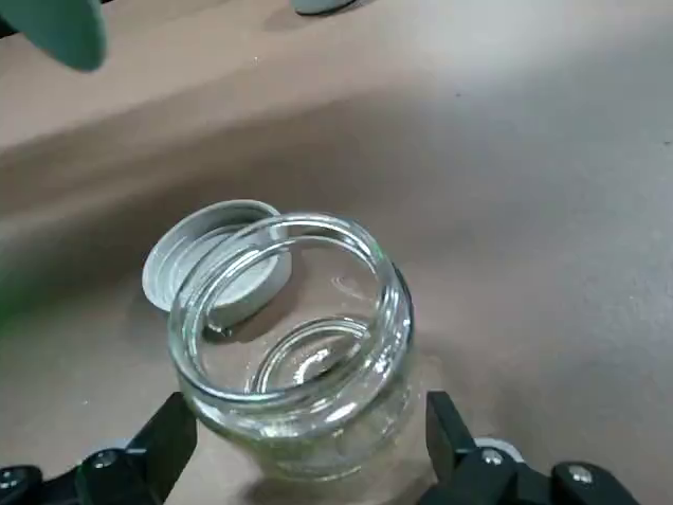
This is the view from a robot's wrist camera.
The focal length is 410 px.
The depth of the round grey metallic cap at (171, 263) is 247 mm.
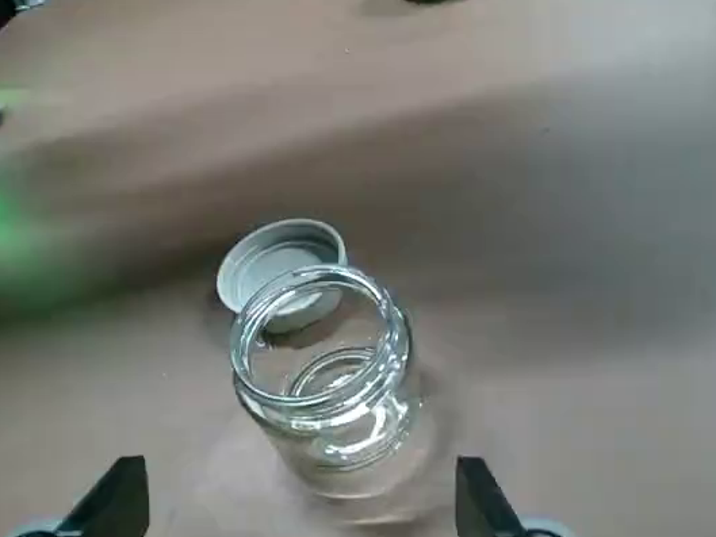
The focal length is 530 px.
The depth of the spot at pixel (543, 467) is 235 mm.
